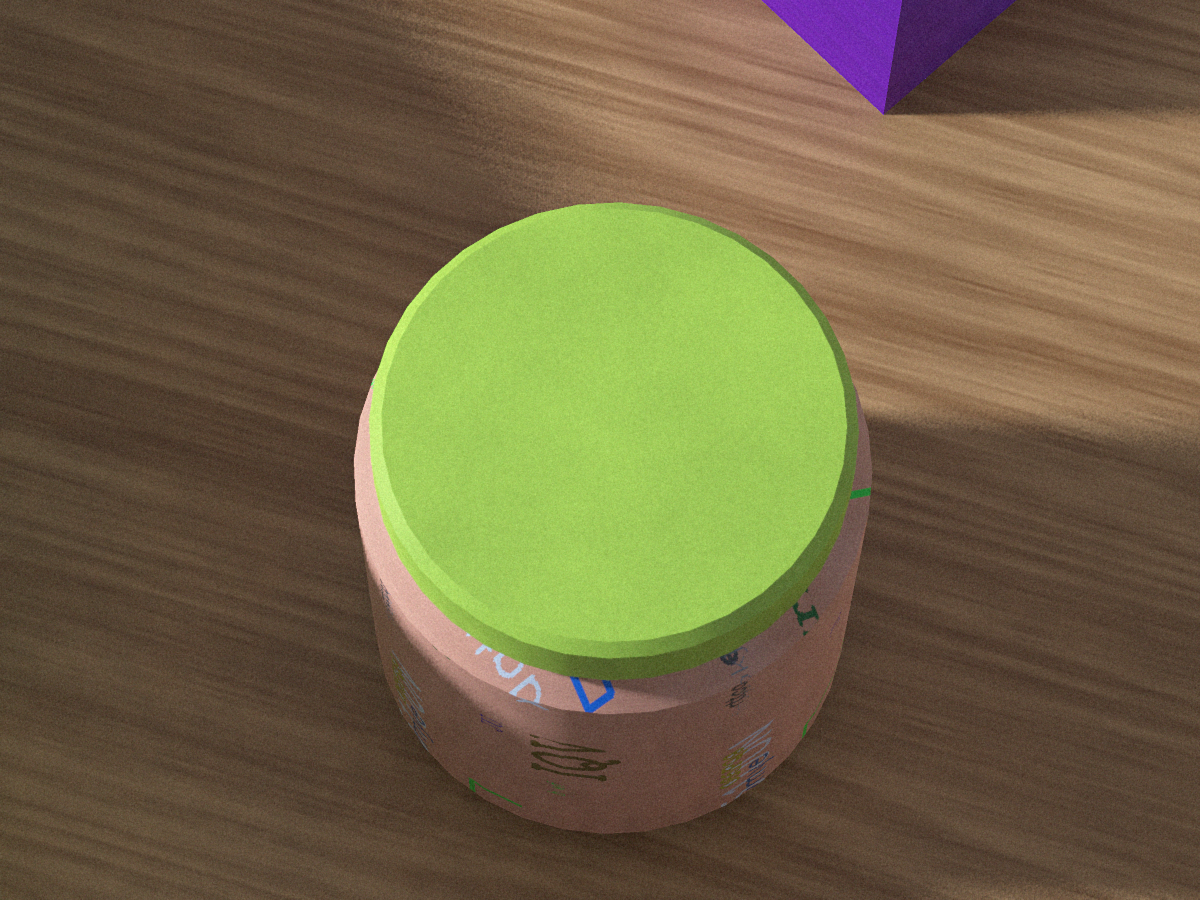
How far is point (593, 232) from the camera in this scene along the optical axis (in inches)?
24.71

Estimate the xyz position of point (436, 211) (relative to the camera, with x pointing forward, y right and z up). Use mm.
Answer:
(734, -31, 45)

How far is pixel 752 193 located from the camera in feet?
2.414

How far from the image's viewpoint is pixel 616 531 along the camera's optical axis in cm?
60.9

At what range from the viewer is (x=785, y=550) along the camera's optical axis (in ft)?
1.996

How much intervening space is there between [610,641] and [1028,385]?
0.485ft

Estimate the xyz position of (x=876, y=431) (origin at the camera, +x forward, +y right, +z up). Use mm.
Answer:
(719, 51, 3)

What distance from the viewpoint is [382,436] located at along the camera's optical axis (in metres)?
0.615

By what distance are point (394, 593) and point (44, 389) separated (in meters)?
0.122

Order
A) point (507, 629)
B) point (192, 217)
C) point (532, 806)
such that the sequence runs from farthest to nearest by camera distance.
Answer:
point (192, 217) → point (532, 806) → point (507, 629)

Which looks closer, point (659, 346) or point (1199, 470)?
point (659, 346)

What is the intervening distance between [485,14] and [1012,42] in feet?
0.329

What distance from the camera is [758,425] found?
24.25 inches

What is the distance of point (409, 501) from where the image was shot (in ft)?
2.005

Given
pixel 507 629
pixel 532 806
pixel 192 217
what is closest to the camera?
pixel 507 629

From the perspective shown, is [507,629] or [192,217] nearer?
[507,629]

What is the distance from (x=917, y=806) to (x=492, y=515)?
0.122 m

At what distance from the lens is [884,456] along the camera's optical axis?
0.717 m

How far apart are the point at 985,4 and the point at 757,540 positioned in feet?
0.553

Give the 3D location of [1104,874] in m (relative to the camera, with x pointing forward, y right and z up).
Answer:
(0.689, 0.088, -0.074)

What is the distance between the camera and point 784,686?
643 millimetres

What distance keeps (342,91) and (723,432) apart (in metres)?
0.159

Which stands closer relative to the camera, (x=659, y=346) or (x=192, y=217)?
(x=659, y=346)
